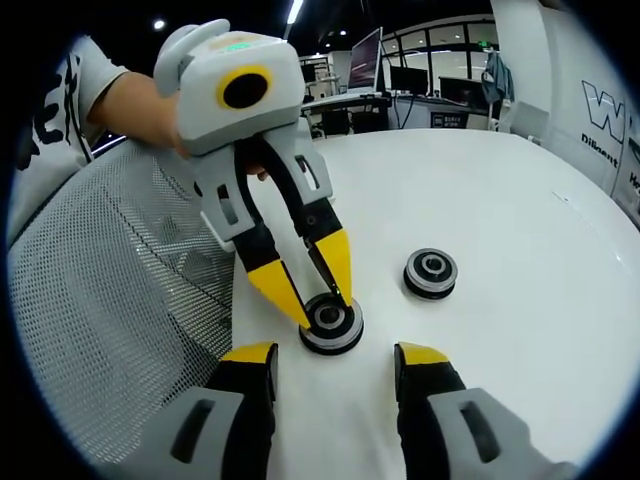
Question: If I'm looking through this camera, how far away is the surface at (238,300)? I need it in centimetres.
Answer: 17.3cm from the camera.

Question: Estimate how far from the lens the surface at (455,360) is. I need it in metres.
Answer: Looks like 0.106m.

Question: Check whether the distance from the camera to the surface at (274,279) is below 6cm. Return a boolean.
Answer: false

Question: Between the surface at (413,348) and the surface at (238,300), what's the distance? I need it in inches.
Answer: About 5.8in apart.

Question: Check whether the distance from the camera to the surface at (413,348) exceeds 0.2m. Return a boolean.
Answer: false

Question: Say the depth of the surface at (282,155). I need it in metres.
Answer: Around 0.123m.

